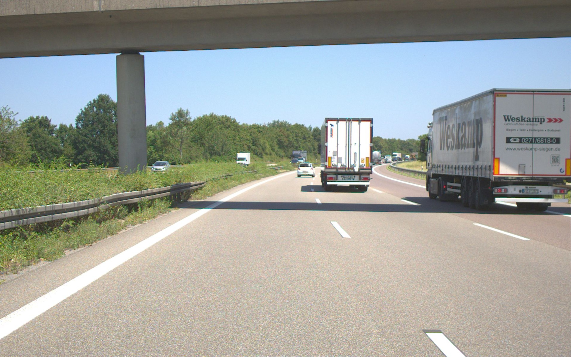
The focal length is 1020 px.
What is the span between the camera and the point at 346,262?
15644 millimetres

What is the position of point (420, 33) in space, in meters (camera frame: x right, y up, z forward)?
(4.51, 4.65, 33.69)

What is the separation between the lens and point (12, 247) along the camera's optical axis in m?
14.6

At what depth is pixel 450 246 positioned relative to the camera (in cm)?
1922

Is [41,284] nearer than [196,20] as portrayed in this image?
Yes

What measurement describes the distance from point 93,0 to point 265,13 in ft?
18.6

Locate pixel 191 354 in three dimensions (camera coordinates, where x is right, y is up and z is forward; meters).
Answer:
(-0.73, -1.42, 8.11)

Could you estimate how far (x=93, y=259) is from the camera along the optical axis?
15863 millimetres

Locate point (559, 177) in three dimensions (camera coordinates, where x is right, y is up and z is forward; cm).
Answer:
(851, -7, 3145)

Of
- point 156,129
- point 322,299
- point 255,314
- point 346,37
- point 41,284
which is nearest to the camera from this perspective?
point 255,314

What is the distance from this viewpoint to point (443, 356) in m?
8.09

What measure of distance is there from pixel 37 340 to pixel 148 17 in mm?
26806

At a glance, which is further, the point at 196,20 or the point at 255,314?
the point at 196,20

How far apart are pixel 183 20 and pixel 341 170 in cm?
2277

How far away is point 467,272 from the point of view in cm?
1451

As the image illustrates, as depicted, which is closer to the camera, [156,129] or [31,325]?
[31,325]

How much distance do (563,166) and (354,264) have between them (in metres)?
17.8

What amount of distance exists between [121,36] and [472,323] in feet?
89.1

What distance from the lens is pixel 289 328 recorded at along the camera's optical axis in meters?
9.38

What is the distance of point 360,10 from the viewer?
110 ft

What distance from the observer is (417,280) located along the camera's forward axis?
13.4 m

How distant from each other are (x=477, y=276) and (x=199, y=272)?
3.83 meters

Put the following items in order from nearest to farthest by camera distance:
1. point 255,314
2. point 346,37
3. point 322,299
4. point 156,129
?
1. point 255,314
2. point 322,299
3. point 346,37
4. point 156,129
